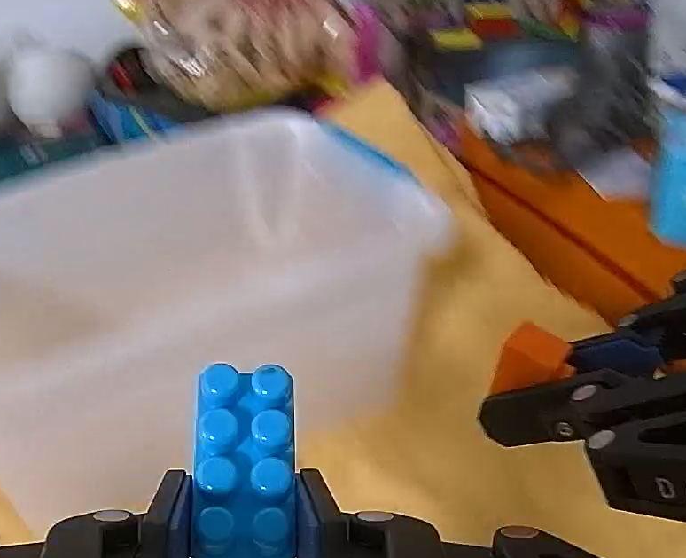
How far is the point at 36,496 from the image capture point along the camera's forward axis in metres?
0.283

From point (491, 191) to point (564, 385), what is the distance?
41.4 cm

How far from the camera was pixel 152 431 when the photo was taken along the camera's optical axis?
0.298 m

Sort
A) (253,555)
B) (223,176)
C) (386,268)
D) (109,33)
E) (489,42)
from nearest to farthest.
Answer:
1. (253,555)
2. (386,268)
3. (223,176)
4. (489,42)
5. (109,33)

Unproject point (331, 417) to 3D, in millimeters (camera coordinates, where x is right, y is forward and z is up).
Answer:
(-6, 374, -79)

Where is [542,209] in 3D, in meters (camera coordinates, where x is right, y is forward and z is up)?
(0.163, 0.519, 0.057)

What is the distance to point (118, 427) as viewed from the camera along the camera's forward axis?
0.283 meters

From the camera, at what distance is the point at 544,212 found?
51.7cm

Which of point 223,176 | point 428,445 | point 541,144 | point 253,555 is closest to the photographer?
point 253,555

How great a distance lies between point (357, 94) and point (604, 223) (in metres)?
0.250

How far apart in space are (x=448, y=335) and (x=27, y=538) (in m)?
0.298

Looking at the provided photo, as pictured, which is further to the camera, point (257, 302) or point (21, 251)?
point (21, 251)

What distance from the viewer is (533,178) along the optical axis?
0.519m

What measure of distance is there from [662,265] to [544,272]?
13.2 cm

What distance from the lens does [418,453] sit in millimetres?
359

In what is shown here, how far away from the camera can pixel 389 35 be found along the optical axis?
0.718m

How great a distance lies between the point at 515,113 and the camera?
1.642 feet

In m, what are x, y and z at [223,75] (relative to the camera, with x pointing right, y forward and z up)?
(-0.108, 0.599, 0.193)

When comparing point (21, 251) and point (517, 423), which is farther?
point (21, 251)

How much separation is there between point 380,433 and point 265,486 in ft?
0.819

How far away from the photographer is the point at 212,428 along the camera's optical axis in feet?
0.459

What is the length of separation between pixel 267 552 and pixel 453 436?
0.861 feet

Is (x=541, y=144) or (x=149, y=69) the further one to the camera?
(x=149, y=69)
